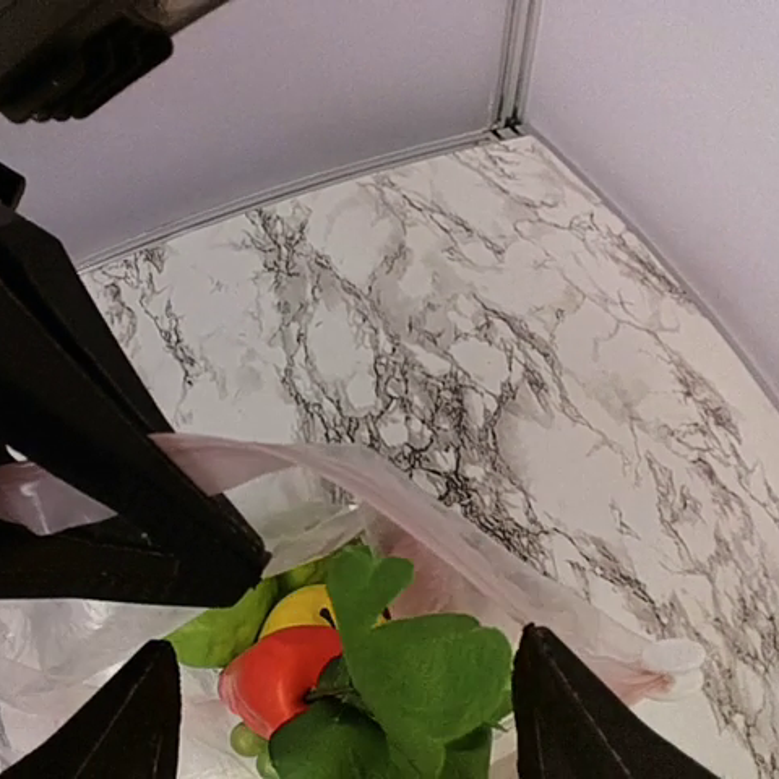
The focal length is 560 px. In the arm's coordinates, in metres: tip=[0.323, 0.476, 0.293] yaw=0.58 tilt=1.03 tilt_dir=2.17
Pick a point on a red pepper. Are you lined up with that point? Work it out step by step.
Red pepper: pixel (263, 685)
Spot straight below the gripper: (353, 697)
Offset right in the image ≈ -0.026 m
Offset up in the image ≈ -0.001 m
Image right, in the arm's axes = (cos(yaw), sin(yaw)) = (cos(0.58), sin(0.58)) = (0.836, 0.548)
Image up, in the arm's axes = (-sin(yaw), cos(yaw)) = (-0.548, 0.836)
Move = offset right × image right + offset up × image up = -0.026 × (0.836, 0.548) + (-0.001) × (-0.548, 0.836) = (-0.021, -0.015) m
Goal = tip + move = (0.323, 0.476) + (-0.021, -0.015) = (0.302, 0.461) m
Length of the move = √((-0.021)² + (-0.015)²) = 0.026 m
Lined up (within 0.02 m)? 0.026 ≥ 0.02, so no
